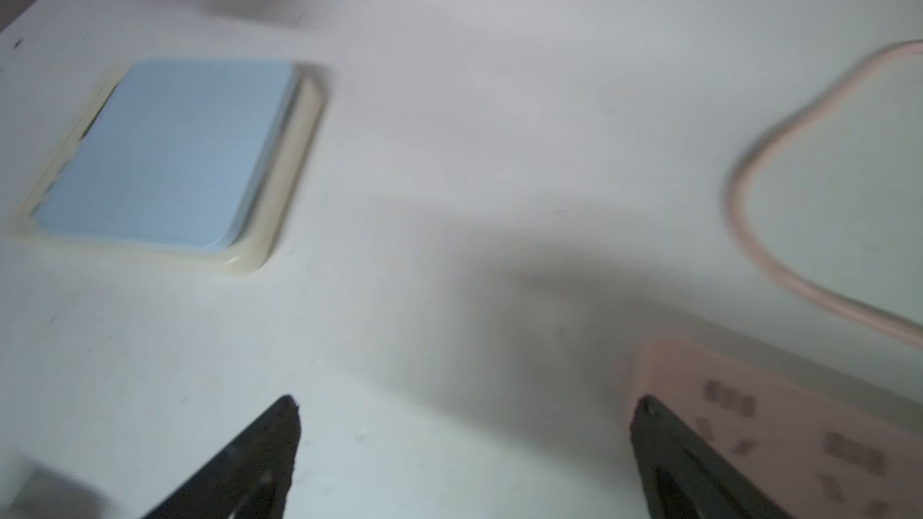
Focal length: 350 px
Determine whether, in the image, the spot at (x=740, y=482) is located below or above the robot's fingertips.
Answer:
below
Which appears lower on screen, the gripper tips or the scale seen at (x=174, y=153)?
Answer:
the gripper tips
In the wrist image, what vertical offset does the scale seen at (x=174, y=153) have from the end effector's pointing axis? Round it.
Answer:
2 cm up
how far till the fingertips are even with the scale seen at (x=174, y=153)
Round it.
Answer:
14 cm
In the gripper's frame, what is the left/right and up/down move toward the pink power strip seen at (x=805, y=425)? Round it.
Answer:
13 cm to the right, then 4 cm down
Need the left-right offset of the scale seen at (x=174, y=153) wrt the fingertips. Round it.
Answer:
18 cm to the left
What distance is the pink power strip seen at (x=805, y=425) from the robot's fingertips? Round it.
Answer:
14 cm
